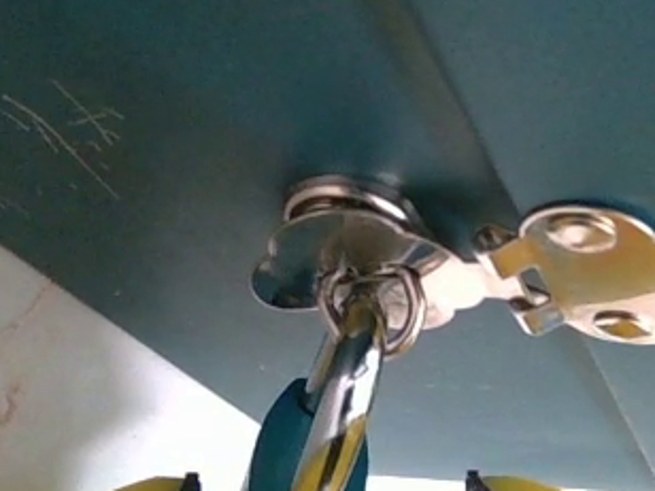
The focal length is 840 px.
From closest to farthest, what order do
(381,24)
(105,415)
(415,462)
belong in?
(381,24) → (105,415) → (415,462)

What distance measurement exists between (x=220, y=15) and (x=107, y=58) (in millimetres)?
11

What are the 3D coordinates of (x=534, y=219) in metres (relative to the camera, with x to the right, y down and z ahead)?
(0.017, -0.002, 0.070)

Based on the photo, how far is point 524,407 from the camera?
117mm

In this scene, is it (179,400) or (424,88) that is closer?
(424,88)

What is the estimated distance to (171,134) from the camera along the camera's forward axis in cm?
7.0

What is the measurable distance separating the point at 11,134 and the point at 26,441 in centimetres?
3.9

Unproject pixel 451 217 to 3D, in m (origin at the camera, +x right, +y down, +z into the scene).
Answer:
(0.011, -0.002, 0.073)

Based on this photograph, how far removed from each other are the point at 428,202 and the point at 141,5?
2.9 centimetres

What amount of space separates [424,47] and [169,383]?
7.7 cm

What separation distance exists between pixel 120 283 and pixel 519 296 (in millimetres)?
46

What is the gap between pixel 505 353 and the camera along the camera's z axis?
0.10m

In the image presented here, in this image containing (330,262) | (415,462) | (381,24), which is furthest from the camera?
(415,462)

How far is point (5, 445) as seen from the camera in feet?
0.31

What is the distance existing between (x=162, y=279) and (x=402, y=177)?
37 mm

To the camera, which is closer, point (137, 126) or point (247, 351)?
point (137, 126)

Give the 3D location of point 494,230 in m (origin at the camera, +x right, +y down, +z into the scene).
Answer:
(0.015, -0.001, 0.074)

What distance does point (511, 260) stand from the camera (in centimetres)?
7.7

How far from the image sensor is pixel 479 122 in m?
0.06

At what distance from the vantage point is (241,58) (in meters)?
0.06

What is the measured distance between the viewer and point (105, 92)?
6.6cm

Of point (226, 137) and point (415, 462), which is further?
point (415, 462)

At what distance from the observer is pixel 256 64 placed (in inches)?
2.36
